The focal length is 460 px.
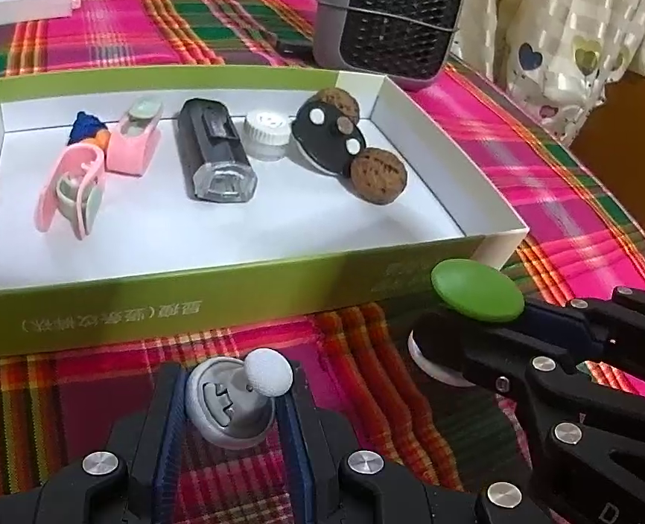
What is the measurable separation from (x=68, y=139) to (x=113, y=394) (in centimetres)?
14.8

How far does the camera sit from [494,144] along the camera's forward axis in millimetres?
355

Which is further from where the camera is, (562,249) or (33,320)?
(562,249)

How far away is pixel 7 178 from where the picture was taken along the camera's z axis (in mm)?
178

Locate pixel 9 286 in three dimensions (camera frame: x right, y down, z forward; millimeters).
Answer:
(-116, 10, 143)

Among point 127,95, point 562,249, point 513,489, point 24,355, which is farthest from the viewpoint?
point 562,249

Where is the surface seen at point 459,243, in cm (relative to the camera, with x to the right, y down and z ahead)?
(5.7, -0.7, 18.6)

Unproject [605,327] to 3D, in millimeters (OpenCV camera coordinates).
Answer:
(102, 22, 139)

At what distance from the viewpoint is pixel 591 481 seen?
2.88 inches

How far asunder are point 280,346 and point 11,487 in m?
0.106

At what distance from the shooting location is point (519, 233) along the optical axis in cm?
20.8

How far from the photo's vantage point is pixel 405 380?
17.6cm

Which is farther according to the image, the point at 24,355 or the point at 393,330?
the point at 393,330

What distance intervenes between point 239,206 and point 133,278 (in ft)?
0.309

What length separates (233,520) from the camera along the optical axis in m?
0.121

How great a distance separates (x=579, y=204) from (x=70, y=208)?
36.1cm

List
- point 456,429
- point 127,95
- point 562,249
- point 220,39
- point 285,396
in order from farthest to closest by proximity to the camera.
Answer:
point 220,39, point 562,249, point 127,95, point 456,429, point 285,396

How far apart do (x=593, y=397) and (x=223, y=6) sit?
0.476 meters

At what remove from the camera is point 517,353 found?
12.6cm

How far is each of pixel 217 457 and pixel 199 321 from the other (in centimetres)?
4.7

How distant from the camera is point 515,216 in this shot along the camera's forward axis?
0.708 feet

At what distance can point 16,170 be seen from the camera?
18.3 cm

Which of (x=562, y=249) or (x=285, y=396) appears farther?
(x=562, y=249)
